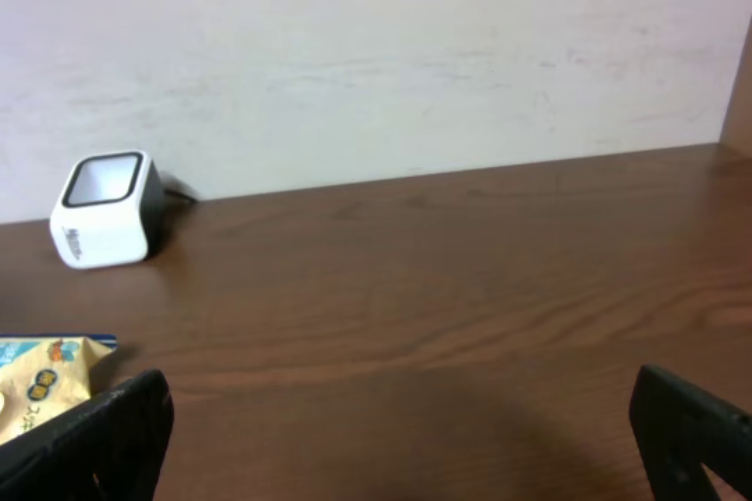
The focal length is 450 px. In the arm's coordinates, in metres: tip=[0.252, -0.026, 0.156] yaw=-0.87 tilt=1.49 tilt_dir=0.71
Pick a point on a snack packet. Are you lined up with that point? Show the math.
Snack packet: at (11, 390)
Spot straight below the gripper: below the image
Error right in the image ≈ -0.249 m
Error up in the image ≈ 0.127 m
Image right, in the arm's axes = (cos(yaw), sin(yaw)) = (cos(-0.87), sin(-0.87)) = (0.645, -0.764)
Image up, in the arm's axes = (-sin(yaw), cos(yaw)) = (0.764, 0.645)
Move = error right × image right + error up × image up = -0.249 × (0.645, -0.764) + 0.127 × (0.764, 0.645) = (-0.064, 0.272) m
Goal = tip + move = (0.252, -0.026) + (-0.064, 0.272) = (0.188, 0.246) m
Distance to move = √((-0.064)² + 0.272²) = 0.279 m
Lined up (within 0.02 m)? 0.279 ≥ 0.02, so no
